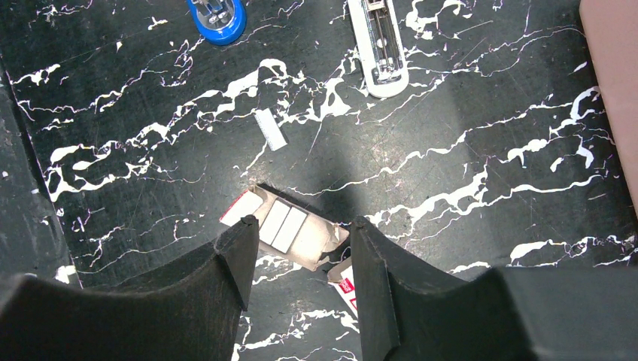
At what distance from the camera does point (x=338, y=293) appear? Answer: Looks like 246 millimeters.
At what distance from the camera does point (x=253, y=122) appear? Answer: Looks like 245 millimeters.
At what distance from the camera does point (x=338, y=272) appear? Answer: Looks like 225 millimeters.
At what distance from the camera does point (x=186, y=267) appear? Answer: Looks like 86 millimeters.
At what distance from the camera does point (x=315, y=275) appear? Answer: Looks like 247 millimeters.
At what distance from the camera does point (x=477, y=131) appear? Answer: Looks like 233 millimeters.
